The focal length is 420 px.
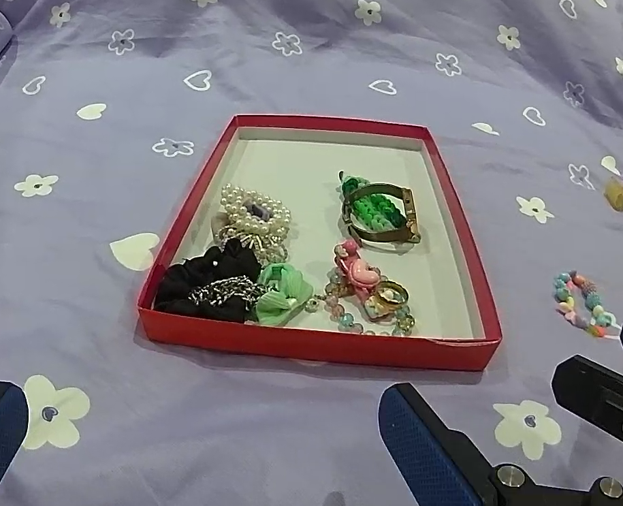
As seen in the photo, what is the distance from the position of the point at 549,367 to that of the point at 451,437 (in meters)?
0.196

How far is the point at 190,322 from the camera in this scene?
0.221 m

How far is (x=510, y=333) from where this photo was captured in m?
0.257

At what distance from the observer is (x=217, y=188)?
359mm

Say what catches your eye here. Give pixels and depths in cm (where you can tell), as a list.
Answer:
- red tray [460, 227]: 31.1 cm
- pastel bead bracelet [583, 302]

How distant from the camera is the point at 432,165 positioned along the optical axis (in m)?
0.399

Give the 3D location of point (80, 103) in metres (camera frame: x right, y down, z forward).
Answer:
(-0.281, -0.195, 0.449)

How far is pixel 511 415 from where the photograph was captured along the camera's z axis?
18.7 cm

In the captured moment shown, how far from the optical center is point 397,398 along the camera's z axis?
0.349 ft

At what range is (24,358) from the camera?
0.189m

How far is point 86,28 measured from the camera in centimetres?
50.4

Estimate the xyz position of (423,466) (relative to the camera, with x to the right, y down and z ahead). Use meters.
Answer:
(0.029, 0.049, 0.088)

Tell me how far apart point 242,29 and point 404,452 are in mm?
570

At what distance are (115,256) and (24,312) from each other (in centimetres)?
7.9

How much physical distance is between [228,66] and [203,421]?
1.503 ft

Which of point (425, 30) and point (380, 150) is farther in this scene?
point (425, 30)

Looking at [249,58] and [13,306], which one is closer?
[13,306]

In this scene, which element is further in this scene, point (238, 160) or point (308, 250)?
point (238, 160)
